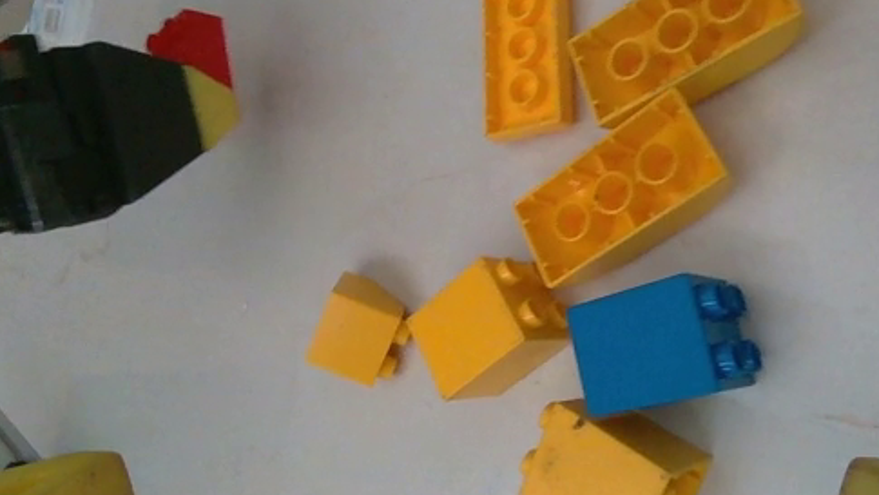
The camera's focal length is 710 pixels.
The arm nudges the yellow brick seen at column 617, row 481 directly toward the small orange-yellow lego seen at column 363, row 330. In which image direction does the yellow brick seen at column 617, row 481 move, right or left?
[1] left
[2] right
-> [1]
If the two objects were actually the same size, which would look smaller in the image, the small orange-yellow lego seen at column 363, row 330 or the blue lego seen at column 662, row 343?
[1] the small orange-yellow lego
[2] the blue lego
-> [1]
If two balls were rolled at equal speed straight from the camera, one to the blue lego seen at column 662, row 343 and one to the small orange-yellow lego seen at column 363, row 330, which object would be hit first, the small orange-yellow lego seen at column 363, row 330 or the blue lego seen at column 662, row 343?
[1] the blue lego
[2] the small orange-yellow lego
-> [1]
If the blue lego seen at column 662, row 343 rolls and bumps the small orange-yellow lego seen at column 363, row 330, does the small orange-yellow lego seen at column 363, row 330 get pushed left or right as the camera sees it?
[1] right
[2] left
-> [2]
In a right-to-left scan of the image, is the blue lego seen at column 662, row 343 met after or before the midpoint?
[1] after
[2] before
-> [2]
